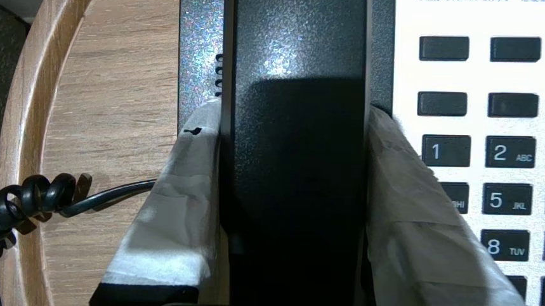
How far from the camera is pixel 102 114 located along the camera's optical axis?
0.183 m

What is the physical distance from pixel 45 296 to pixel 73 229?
0.105 feet

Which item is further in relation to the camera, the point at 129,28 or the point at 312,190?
the point at 129,28

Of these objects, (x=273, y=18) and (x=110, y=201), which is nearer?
(x=273, y=18)

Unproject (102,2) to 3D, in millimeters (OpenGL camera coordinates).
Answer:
(-79, 70, -184)

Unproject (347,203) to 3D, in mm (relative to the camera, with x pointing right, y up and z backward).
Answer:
(16, -11, -90)

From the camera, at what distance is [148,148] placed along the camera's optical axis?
0.595 feet

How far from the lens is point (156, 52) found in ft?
0.599

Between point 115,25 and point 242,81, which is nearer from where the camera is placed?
point 242,81

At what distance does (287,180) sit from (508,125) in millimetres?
106

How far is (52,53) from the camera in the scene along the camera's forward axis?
0.178m

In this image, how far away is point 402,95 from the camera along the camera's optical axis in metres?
0.155

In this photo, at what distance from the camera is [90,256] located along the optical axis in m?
0.181

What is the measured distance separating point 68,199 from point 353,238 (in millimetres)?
136

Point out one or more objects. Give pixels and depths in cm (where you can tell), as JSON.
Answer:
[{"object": "handset", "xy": [297, 90], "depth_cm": 9.1}, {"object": "coiled cord", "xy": [9, 216]}, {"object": "round table", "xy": [34, 109], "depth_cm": 17.6}]

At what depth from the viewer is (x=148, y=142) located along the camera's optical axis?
182 millimetres

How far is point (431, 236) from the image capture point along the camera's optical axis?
68mm
